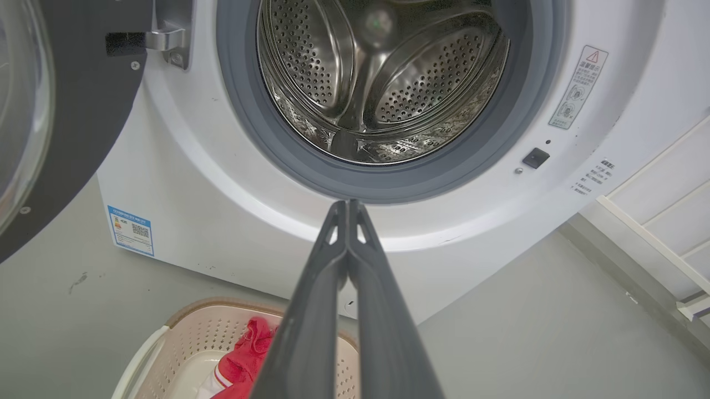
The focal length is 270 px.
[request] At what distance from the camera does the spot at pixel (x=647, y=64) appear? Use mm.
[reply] About 229mm
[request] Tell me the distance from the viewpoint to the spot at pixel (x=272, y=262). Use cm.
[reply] About 46.1cm
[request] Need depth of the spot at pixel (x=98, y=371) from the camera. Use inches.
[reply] About 14.8in
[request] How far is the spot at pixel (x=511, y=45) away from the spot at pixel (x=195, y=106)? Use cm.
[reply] About 36.1cm
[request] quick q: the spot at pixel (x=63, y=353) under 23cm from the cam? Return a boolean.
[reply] False
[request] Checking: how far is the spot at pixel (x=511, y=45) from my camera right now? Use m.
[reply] About 0.291m
